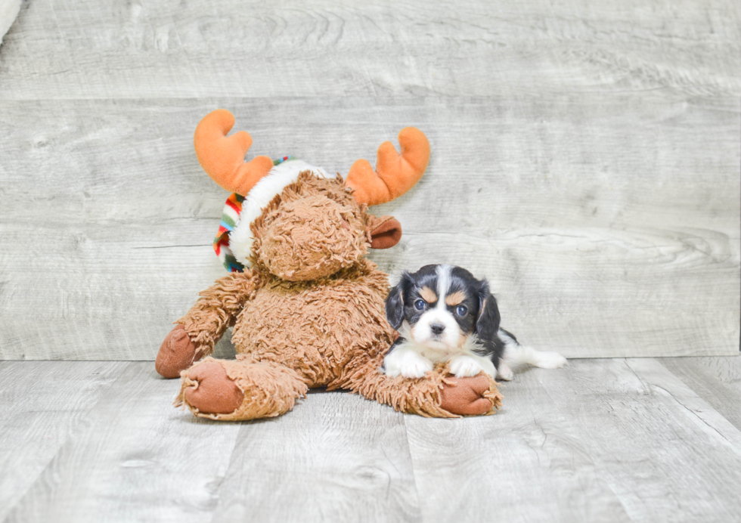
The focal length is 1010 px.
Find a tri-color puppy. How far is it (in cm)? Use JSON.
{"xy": [453, 327], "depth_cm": 105.8}
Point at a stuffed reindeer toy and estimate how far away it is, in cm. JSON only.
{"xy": [304, 288], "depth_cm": 115.2}
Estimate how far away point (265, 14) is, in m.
1.22
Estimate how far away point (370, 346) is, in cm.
114.6
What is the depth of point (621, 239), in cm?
128.5
